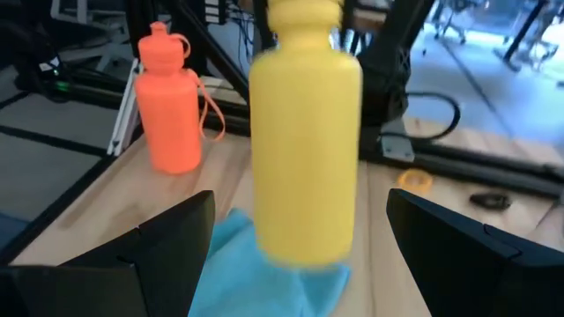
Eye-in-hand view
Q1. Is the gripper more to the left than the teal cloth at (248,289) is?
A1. No.

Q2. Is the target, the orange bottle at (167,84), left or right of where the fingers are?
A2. Left.

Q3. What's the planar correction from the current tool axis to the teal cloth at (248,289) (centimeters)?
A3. Left: 4.0 centimeters / down: 14.3 centimeters.

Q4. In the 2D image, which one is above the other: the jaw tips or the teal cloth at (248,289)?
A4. The jaw tips.

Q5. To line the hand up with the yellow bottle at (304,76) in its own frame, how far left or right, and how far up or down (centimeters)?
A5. Right: 0.2 centimeters / up: 4.2 centimeters.

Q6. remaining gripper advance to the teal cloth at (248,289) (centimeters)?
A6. 9.9 centimeters.

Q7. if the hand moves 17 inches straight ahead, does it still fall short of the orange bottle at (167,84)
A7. No.

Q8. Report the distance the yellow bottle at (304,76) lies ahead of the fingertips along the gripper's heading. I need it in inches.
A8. 2.3 inches.

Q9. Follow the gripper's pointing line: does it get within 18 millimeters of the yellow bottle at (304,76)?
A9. No.

